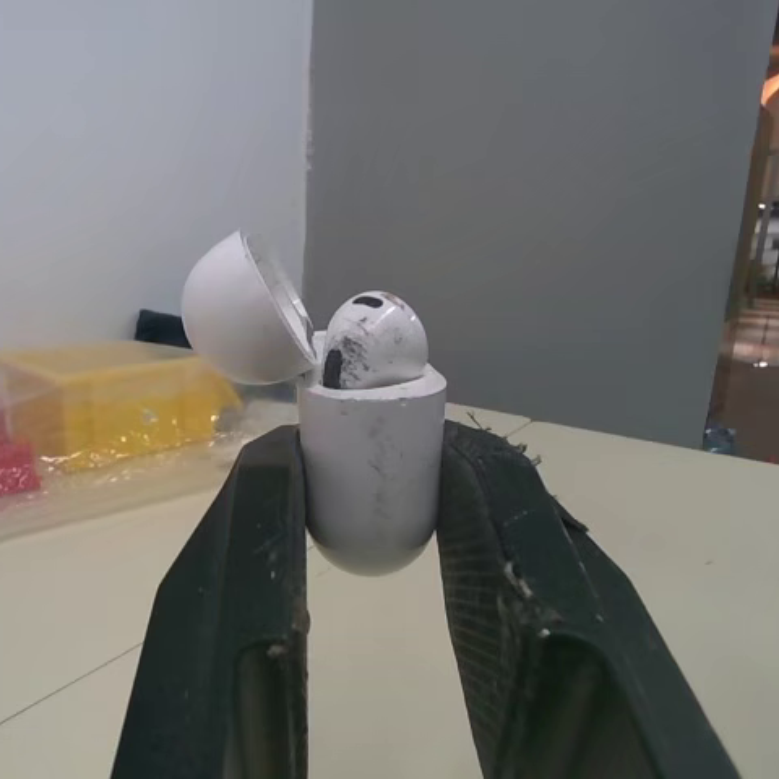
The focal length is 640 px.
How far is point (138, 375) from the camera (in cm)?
50.5
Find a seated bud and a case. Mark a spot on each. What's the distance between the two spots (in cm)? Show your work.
Seated bud: pixel (367, 343), depth ~ 8.2 cm
Case: pixel (370, 464), depth ~ 8.1 cm
Offset across the image ~ 1.6 cm
Depth offset = 8.2 - 8.1 = 0.1 cm
Straight-line distance = sqrt(offset across the image**2 + depth offset**2) = sqrt(1.6**2 + 0.1**2) = 1.6 cm
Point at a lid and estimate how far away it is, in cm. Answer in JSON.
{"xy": [242, 307], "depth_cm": 8.0}
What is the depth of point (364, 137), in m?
0.81
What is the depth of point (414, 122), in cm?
78.1
